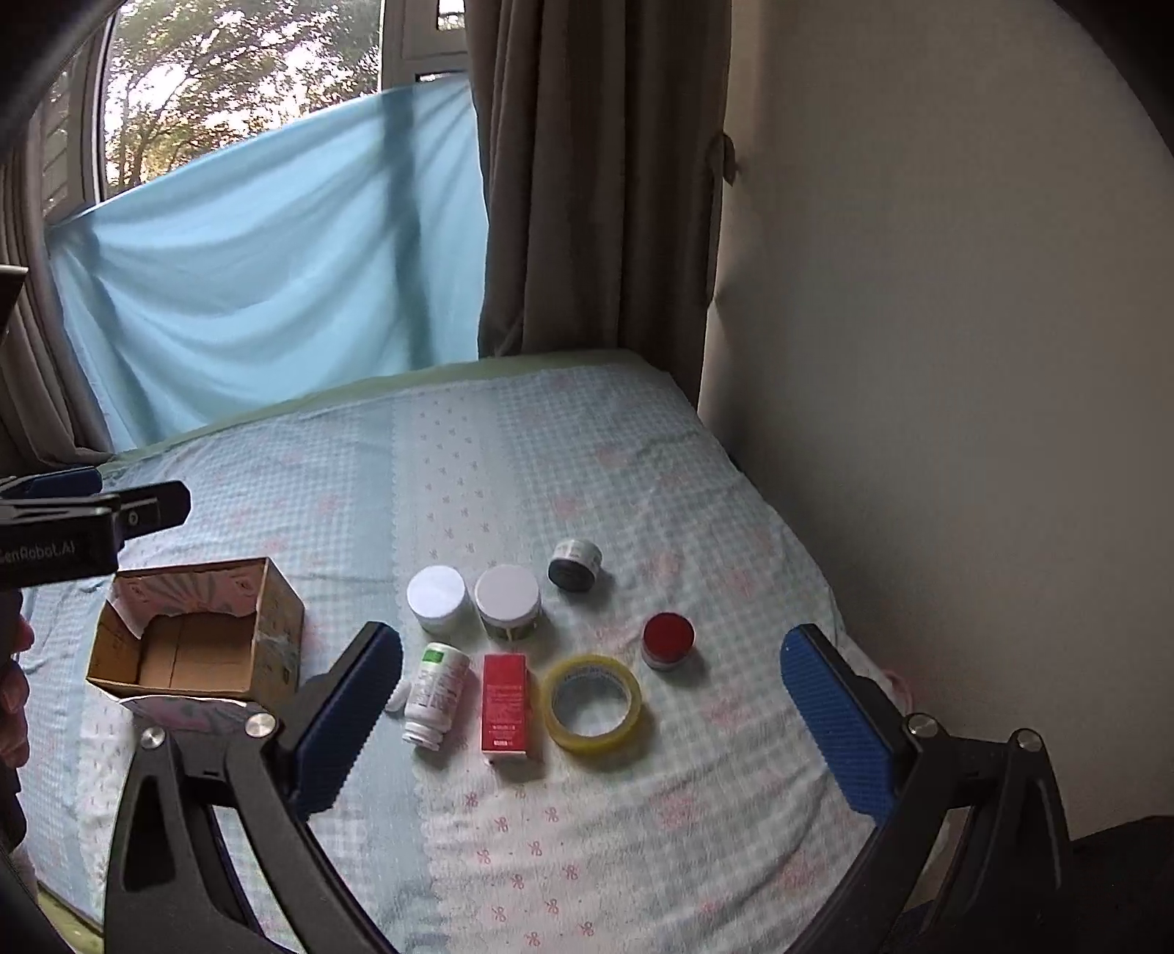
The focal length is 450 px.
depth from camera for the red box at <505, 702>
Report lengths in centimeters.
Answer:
38.4 centimeters
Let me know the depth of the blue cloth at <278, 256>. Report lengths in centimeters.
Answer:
73.2 centimeters
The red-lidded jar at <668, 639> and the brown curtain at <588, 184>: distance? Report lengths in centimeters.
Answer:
76.7 centimeters
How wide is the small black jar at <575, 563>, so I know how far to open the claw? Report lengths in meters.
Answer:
0.054 meters
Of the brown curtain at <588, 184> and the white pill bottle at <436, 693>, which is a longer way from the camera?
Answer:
the brown curtain
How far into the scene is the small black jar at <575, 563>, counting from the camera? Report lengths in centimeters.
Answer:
48.3 centimeters
